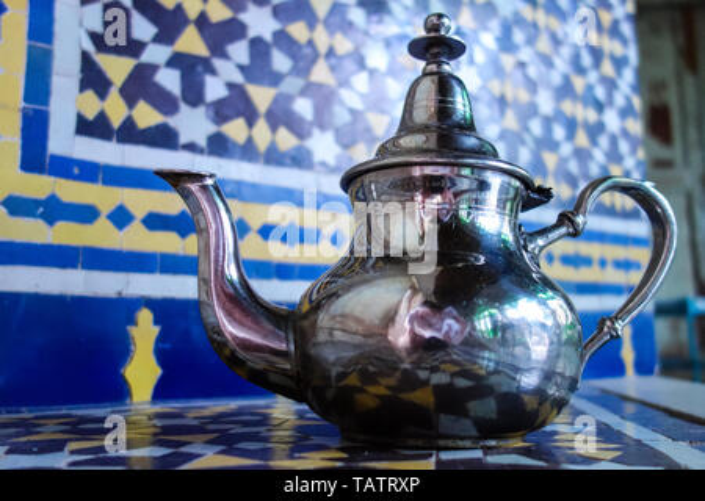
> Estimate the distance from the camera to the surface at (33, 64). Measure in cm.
It's about 62.7 centimeters away.
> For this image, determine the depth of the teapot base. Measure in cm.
Roughly 41.8 centimeters.
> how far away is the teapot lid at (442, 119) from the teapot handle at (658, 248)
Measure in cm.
About 13.3 centimeters apart.
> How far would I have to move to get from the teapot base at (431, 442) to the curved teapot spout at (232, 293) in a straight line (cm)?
Roughly 11.9 centimeters in a straight line.
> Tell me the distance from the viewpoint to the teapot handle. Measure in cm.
About 49.4 centimeters from the camera.
